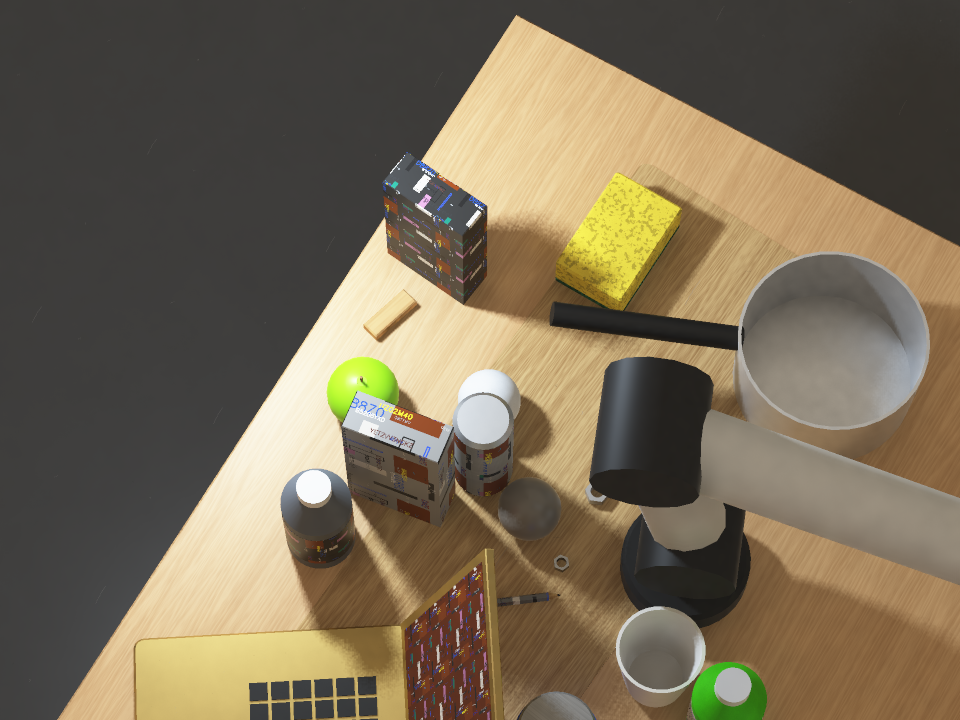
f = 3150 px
Q: Compute the depth of the can at (x=483, y=443) in camera coordinates.
A: 2.71m
Q: Which one is deeper in the image, the bottle at (x=318, y=518) or pixel (x=69, y=468)?
A: pixel (x=69, y=468)
Q: Taking depth into account, what's the distance between the cup at (x=659, y=654) and pixel (x=475, y=464)?
A: 0.24m
